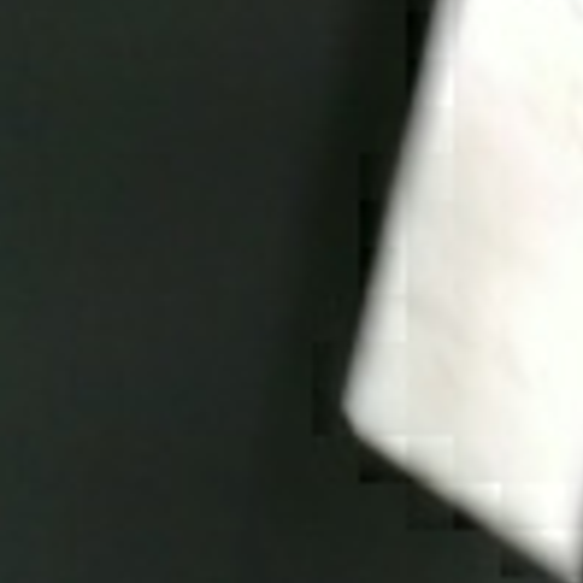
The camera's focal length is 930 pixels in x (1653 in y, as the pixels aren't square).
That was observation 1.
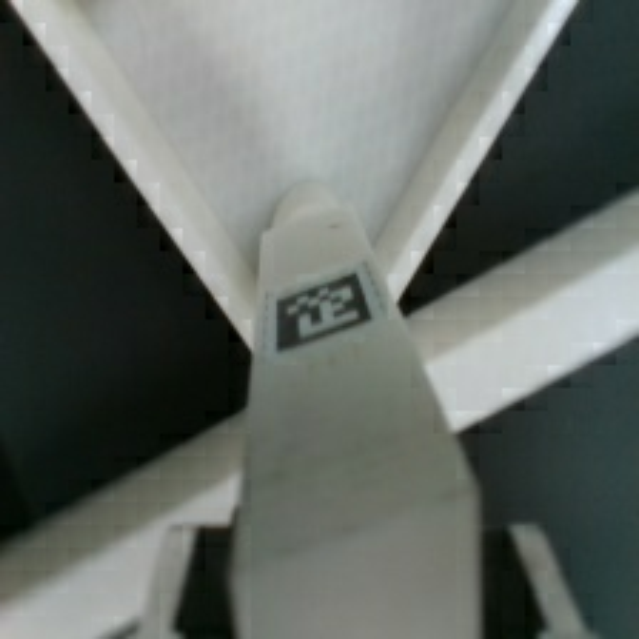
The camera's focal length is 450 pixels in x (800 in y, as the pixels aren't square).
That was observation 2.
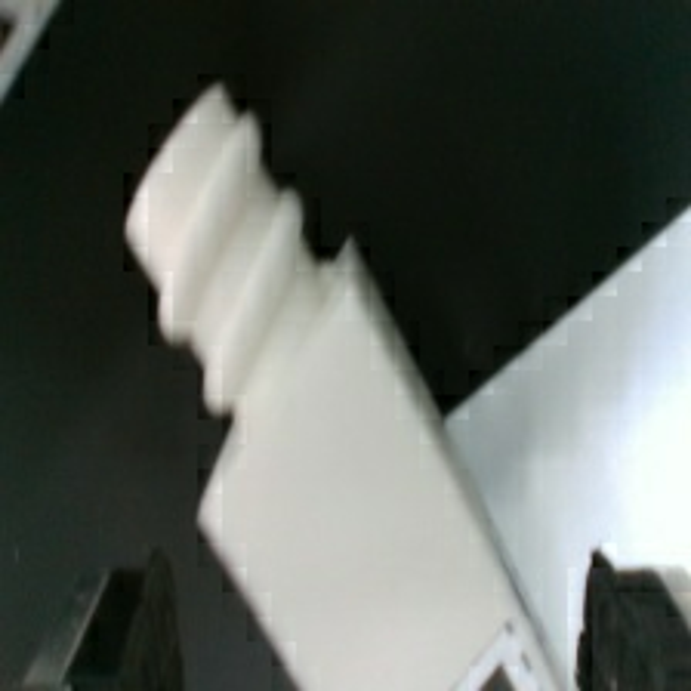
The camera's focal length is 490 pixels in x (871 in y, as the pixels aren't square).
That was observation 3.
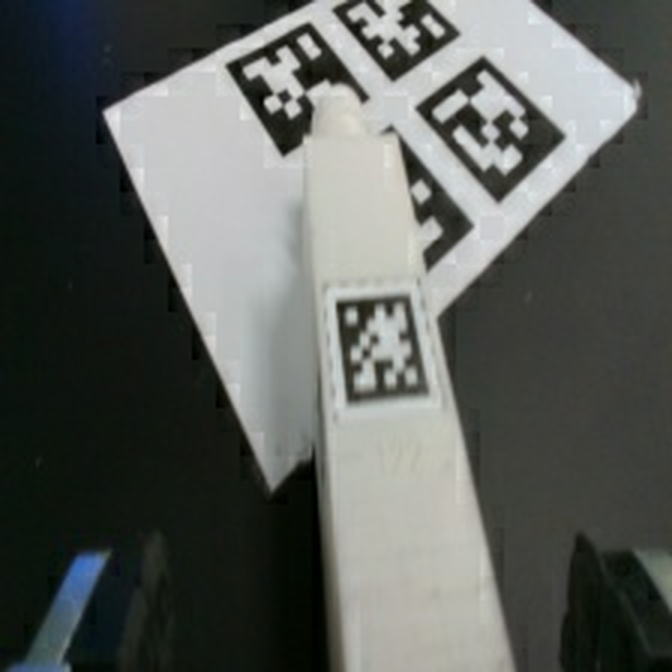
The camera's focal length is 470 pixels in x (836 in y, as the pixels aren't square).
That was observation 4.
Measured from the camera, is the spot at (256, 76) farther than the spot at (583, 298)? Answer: yes
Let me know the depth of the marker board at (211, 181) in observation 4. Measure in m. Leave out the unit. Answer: 0.185
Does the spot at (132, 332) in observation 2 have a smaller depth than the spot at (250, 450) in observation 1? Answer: no
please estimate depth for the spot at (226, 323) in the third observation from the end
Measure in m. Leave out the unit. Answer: 0.187
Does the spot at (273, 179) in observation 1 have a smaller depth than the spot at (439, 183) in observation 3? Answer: no
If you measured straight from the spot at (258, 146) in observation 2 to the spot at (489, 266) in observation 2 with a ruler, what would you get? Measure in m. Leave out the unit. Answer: 0.102
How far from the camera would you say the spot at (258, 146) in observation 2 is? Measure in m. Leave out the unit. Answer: 0.173
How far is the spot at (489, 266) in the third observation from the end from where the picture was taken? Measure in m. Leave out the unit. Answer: 0.194
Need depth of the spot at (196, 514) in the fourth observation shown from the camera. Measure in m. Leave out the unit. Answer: 0.128
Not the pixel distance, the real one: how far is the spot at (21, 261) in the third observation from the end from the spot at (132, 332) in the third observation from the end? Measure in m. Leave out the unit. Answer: 0.043
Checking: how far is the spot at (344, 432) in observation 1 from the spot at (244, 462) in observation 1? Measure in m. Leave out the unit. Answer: 0.016
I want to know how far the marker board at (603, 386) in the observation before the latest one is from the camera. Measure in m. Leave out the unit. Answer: 0.104
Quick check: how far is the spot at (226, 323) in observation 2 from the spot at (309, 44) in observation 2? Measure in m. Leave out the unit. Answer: 0.071
